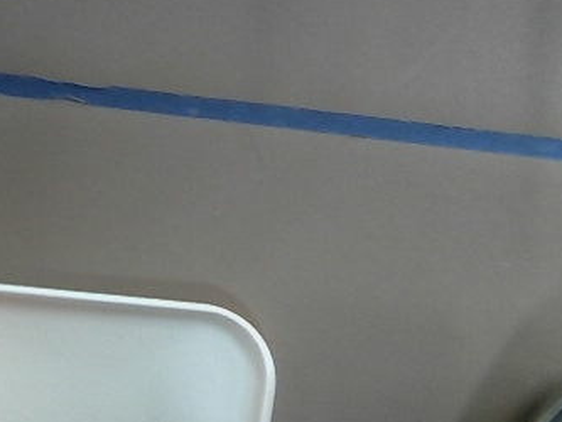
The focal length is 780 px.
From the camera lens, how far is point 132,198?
1.145 ft

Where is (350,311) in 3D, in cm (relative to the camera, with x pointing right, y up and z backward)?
(3.2, -4.7, -37.2)

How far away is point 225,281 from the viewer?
1.182 ft

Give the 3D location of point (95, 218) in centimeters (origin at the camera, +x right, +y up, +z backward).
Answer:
(-8.4, -0.4, -34.7)

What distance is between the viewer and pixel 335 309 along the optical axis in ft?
1.216

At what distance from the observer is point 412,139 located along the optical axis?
37.0cm

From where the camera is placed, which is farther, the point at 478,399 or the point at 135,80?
the point at 478,399

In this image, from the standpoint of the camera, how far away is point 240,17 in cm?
35.0

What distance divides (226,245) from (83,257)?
65 mm

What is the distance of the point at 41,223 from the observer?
34.2cm

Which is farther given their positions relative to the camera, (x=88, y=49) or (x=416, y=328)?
(x=416, y=328)

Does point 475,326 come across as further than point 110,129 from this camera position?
Yes

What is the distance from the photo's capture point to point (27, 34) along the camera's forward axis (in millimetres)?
333

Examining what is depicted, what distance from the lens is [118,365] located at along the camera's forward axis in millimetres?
350

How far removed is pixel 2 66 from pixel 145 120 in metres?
0.068

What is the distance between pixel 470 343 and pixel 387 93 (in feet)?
0.410

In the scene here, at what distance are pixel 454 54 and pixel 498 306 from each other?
12.1 centimetres

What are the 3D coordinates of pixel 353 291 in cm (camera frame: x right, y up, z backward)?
(3.3, -3.7, -37.1)

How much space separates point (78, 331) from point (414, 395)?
160 millimetres

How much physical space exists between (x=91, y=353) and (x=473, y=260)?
0.182 m

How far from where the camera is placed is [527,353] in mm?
389
